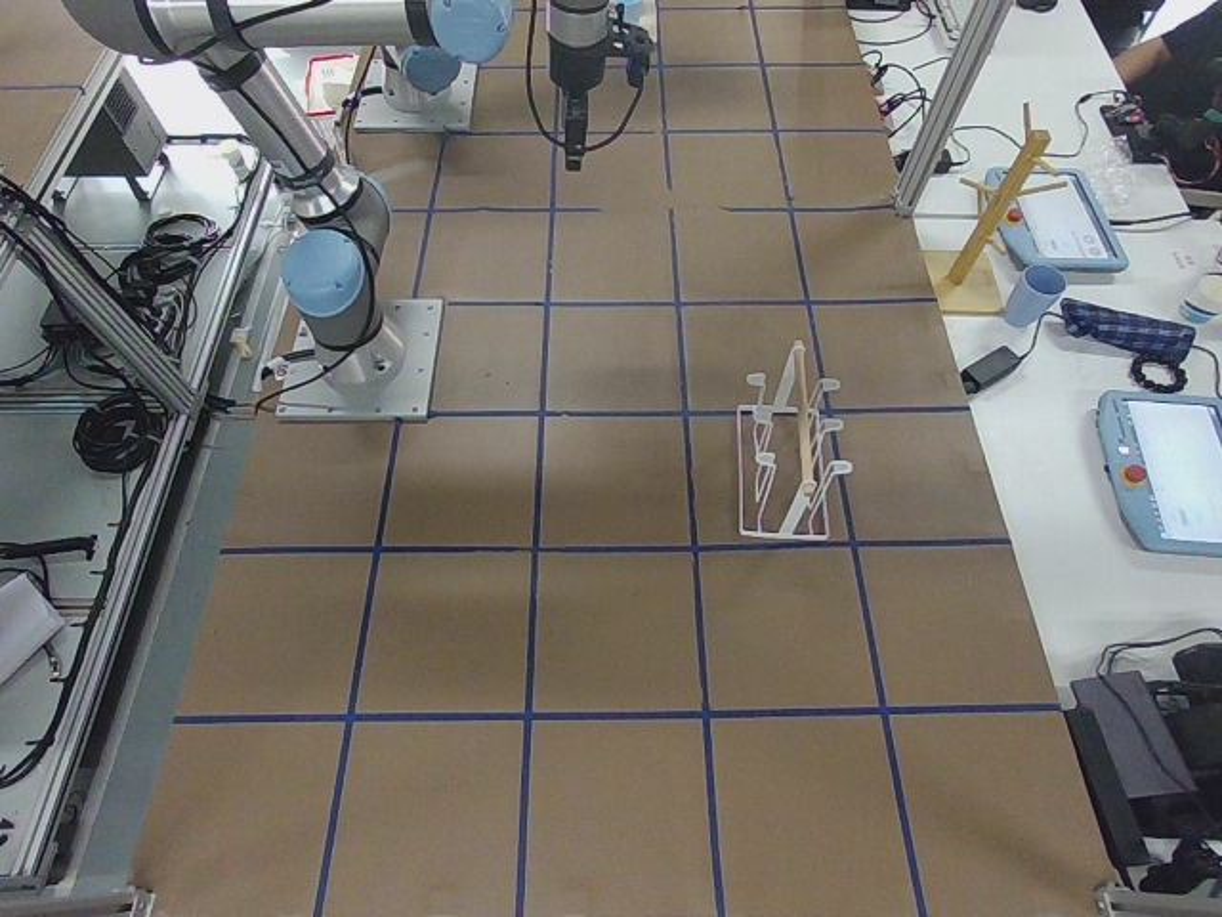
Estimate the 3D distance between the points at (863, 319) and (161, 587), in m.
1.86
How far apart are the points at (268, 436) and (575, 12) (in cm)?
79.0
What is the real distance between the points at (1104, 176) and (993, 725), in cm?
129.1
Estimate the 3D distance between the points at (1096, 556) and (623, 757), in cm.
82.0
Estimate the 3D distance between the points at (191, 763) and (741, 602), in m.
0.77
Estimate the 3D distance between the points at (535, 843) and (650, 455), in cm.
56.9
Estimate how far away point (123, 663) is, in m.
1.76
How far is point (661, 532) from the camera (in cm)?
107.4
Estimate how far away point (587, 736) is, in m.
0.93
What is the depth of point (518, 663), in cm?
97.7
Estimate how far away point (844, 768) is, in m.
0.91
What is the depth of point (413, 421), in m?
1.18
